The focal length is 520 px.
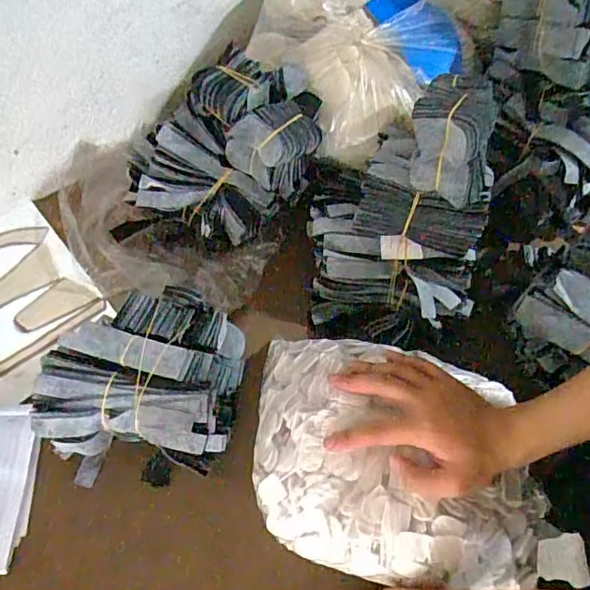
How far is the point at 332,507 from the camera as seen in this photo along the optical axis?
18.66 inches

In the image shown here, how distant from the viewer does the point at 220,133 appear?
0.64 meters

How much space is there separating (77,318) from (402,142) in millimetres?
458

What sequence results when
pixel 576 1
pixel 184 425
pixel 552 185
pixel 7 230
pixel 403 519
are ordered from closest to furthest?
pixel 403 519
pixel 184 425
pixel 576 1
pixel 552 185
pixel 7 230

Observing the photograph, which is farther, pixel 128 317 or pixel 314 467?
pixel 128 317

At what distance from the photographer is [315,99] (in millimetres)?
641

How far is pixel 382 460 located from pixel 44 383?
344 millimetres

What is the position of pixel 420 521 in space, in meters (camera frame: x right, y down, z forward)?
(0.110, 0.196, 0.447)

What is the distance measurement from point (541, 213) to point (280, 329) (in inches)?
14.98

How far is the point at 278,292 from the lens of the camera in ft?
2.29

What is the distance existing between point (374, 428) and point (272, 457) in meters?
0.10

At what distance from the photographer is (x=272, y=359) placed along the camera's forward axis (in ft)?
1.96

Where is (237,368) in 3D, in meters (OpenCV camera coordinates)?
(-0.064, 0.083, 0.598)

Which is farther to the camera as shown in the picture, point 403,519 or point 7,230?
point 7,230

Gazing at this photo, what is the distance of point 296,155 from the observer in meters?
0.62

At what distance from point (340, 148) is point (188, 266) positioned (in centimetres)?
24.9

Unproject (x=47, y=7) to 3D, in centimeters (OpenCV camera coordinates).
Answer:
(-29.5, -34.5, 64.9)

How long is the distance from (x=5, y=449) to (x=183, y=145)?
394 millimetres

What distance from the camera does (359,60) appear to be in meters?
0.65

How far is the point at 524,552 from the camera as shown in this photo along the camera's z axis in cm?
49.6

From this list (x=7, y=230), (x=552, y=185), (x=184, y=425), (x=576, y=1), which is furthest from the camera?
(x=7, y=230)

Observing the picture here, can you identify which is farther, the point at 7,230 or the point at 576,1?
the point at 7,230

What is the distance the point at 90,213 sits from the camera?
742 mm
